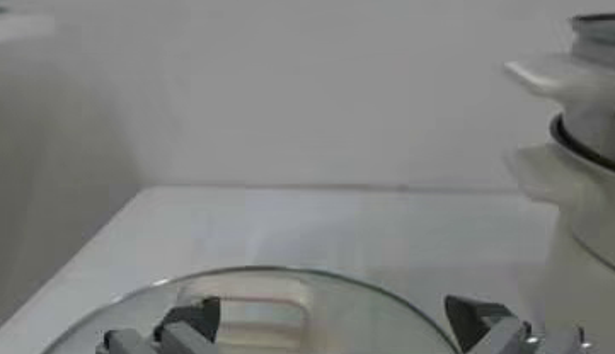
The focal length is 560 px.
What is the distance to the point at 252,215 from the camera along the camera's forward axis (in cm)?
62.2

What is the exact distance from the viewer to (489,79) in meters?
0.64

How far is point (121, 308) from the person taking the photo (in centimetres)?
43.7

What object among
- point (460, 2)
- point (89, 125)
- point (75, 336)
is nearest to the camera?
point (75, 336)

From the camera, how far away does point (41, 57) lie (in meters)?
0.67

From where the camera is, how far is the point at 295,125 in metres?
0.68

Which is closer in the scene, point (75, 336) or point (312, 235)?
point (75, 336)

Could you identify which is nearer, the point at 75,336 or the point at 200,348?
the point at 200,348

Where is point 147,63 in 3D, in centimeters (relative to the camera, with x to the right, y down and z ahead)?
(-19.0, -13.4, 66.4)

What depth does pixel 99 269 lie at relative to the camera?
0.50 metres

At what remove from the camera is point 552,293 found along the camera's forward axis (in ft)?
1.22

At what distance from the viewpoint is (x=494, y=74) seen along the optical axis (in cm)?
64.3

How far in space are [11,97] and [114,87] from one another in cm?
13.4

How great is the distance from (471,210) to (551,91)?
347mm

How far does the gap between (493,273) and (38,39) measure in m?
0.57

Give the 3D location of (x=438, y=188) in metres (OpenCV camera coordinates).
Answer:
(0.160, 0.014, 0.691)

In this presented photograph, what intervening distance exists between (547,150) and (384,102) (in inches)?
12.61

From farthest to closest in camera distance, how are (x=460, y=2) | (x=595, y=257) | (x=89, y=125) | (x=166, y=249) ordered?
(x=89, y=125) > (x=460, y=2) > (x=166, y=249) > (x=595, y=257)

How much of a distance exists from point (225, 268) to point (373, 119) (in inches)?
10.62

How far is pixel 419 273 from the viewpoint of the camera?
1.635 feet

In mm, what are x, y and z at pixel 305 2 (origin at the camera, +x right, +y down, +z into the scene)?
(-2, -196, 632)

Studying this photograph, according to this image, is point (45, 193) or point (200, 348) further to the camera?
point (45, 193)

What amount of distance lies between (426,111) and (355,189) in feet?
0.42
